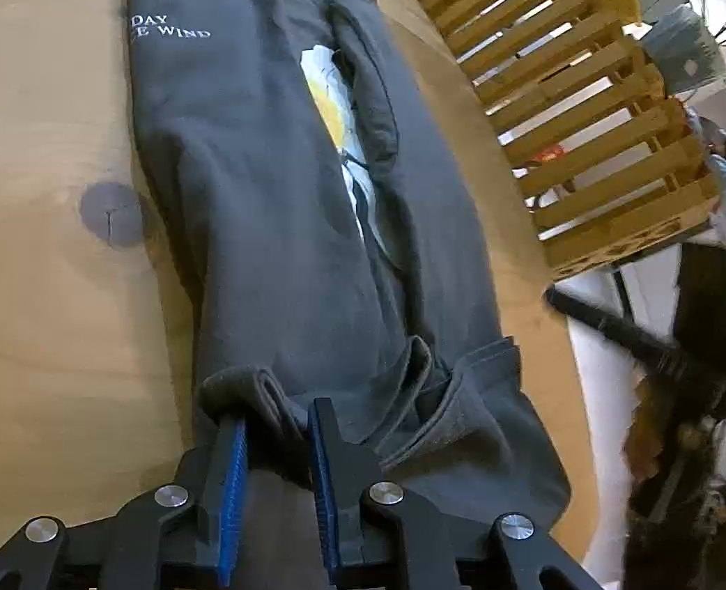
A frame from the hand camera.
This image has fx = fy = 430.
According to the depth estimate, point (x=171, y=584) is 6 cm from the camera.
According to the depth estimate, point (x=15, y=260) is 11 cm from the camera.
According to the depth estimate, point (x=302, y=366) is 15 cm from the camera.
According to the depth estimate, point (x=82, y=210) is 13 cm from the camera.
